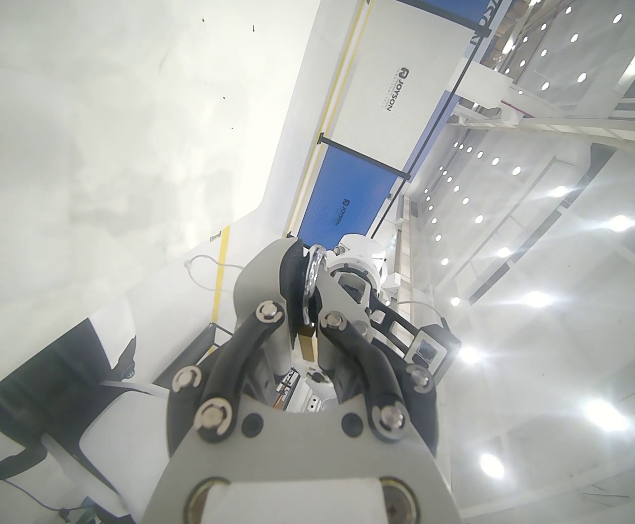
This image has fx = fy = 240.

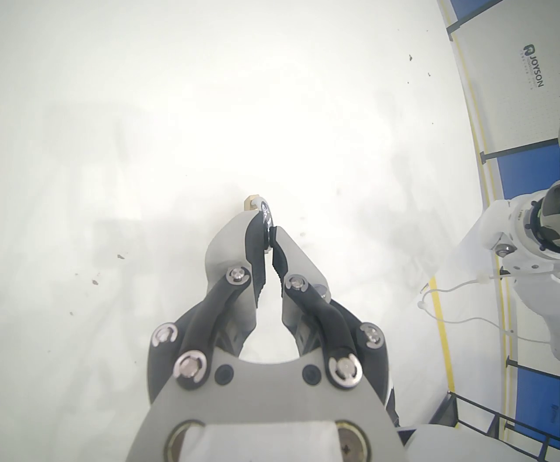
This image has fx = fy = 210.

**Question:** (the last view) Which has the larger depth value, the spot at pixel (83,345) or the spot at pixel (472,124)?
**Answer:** the spot at pixel (472,124)

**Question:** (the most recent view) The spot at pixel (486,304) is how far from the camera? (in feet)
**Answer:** 7.4 ft

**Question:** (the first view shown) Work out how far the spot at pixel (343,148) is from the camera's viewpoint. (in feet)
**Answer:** 9.5 ft

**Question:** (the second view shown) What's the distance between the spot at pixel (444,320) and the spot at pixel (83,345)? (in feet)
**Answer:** 7.9 ft

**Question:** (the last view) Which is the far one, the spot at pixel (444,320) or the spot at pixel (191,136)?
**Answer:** the spot at pixel (444,320)

